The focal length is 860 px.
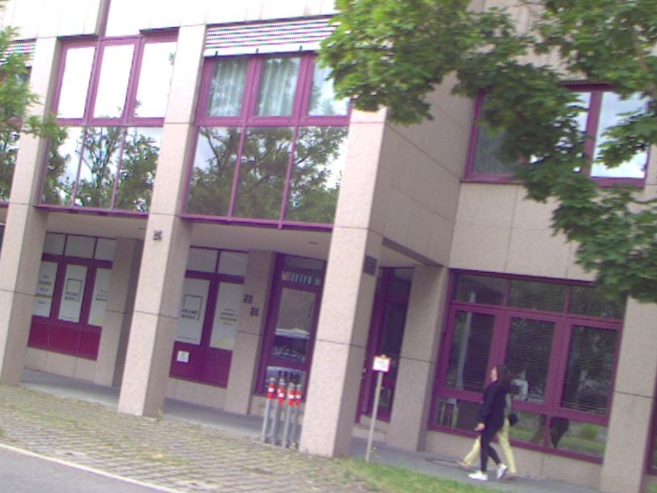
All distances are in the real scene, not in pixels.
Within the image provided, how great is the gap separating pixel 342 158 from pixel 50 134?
4727mm

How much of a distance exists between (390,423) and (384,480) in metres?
5.33

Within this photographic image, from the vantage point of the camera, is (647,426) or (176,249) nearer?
(647,426)

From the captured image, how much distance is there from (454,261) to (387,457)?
4.03 metres

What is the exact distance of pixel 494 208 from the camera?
15.7m

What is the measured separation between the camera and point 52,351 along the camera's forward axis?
2078 centimetres

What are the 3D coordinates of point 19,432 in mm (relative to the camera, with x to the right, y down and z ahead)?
(-3853, 2212, 10329)

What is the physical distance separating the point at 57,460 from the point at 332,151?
6891 mm

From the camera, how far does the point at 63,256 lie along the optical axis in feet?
69.3

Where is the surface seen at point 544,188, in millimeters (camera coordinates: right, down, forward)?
(2193, -553, 9141)

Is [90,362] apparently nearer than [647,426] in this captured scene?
No

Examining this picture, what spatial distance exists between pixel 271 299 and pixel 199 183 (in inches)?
141

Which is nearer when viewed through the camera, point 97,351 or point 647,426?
point 647,426

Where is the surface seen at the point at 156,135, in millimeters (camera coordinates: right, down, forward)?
(-3109, -1925, 15589)

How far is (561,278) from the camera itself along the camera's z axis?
592 inches

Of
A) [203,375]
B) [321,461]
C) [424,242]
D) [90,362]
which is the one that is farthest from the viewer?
[90,362]

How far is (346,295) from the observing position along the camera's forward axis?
1302 centimetres

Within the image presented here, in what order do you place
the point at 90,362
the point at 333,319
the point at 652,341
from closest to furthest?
the point at 333,319, the point at 652,341, the point at 90,362

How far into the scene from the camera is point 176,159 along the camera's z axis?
15.1m

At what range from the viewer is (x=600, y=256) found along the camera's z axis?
28.1ft

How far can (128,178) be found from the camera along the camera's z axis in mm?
15788

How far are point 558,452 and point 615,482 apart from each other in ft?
3.73

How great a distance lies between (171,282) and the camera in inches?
587
